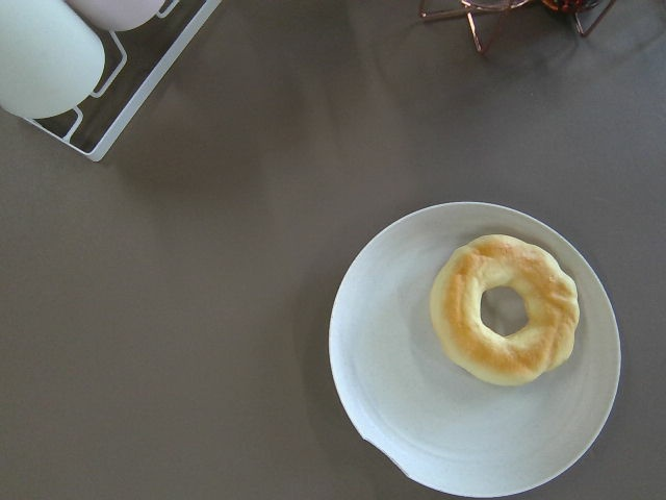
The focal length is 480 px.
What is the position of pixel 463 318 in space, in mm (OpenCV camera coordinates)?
(89, 45, 331)

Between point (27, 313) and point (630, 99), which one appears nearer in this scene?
point (27, 313)

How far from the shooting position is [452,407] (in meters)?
0.345

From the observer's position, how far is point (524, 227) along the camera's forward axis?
0.357 m

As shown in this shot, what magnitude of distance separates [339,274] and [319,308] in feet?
0.098

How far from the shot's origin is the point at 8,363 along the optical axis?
0.351m

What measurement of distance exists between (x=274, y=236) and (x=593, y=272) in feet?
0.769

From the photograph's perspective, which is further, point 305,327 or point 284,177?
point 284,177

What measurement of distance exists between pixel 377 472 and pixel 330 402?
0.057m

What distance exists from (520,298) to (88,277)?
323 mm

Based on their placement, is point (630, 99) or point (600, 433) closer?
point (600, 433)

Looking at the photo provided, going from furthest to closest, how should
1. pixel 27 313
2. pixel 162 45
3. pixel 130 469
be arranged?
1. pixel 162 45
2. pixel 27 313
3. pixel 130 469

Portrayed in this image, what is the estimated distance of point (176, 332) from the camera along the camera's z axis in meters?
0.357

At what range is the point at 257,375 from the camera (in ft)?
1.153

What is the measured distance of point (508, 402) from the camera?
0.346 m

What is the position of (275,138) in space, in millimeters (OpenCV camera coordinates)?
(-47, -92, 389)

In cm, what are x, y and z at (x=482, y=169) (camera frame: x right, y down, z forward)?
(11.8, -6.6, 38.5)

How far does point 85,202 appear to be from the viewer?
376 mm

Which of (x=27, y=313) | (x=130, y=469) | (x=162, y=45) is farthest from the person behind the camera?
(x=162, y=45)

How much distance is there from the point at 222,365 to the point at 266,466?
0.077 metres

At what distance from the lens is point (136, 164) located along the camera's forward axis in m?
0.383

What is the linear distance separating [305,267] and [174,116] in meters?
0.164

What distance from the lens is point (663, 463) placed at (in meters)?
0.341
